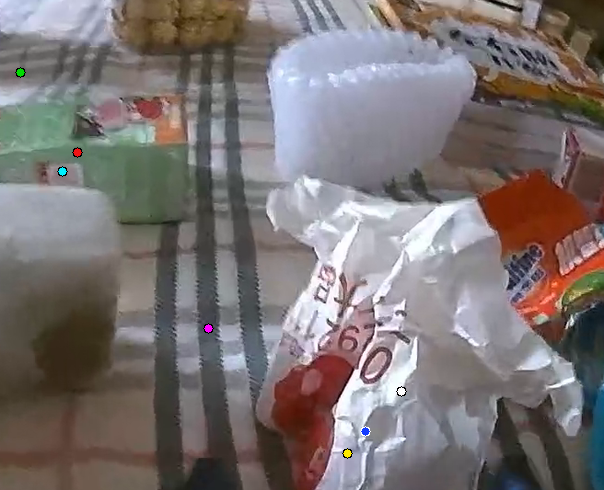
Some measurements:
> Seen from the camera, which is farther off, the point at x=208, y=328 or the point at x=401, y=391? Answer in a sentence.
My answer is the point at x=208, y=328.
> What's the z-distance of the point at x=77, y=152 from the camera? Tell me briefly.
About 19.9 cm from the camera.
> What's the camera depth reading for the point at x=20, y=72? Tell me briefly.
Depth: 32.0 cm.
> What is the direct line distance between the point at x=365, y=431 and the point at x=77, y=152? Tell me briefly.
15.1 cm or so.
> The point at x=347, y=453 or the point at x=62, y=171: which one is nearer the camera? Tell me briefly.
Closer: the point at x=347, y=453
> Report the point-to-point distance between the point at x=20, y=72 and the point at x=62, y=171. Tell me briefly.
Best guess: 17.3 cm.
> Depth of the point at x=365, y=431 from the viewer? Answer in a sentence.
The camera is 10.8 cm from the point at x=365, y=431.
